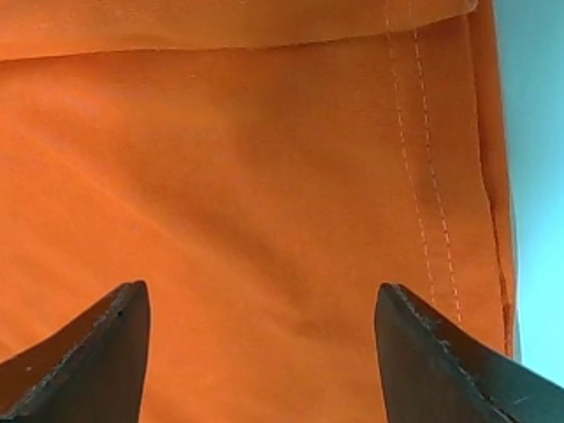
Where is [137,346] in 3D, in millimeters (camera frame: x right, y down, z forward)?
(-29, 27, 135)

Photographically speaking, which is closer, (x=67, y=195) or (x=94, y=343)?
(x=94, y=343)

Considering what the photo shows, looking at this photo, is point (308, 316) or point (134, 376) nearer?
point (134, 376)

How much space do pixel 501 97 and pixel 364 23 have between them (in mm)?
33

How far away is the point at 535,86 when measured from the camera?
14.4 centimetres

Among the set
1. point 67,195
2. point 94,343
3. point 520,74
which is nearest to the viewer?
point 94,343

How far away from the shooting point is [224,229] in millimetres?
185

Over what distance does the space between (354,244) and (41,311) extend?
0.394 ft

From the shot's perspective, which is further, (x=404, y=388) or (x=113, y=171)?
(x=113, y=171)

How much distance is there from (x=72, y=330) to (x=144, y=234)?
0.08 m

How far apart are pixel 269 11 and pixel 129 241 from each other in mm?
83

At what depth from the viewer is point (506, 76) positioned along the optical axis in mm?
145

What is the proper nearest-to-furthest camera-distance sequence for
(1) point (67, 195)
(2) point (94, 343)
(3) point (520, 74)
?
(2) point (94, 343)
(3) point (520, 74)
(1) point (67, 195)

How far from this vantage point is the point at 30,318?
0.24m

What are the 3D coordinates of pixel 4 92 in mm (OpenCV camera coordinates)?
(-78, -33, 193)

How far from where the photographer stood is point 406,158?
0.16 meters

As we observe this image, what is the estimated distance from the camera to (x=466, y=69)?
0.14 m

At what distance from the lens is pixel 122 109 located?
17.9 centimetres

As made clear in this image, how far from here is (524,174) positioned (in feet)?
0.50

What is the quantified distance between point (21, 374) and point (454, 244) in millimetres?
106

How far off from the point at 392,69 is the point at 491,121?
0.02 m

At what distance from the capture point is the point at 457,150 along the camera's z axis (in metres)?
0.15

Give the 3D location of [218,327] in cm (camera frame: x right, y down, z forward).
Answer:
(-1.9, 3.5, 20.5)
